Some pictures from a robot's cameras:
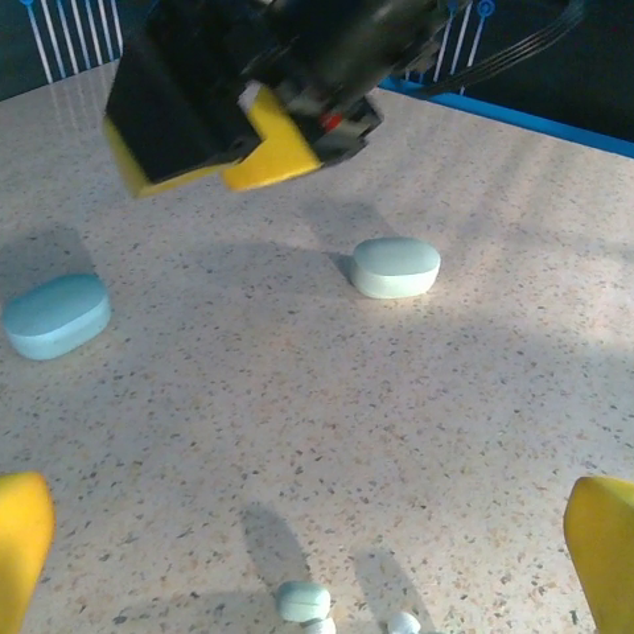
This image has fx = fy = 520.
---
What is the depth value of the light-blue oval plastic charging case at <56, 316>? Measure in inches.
11.1 inches

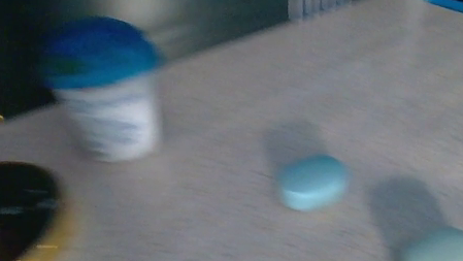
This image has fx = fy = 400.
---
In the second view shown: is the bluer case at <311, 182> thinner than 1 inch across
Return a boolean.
false

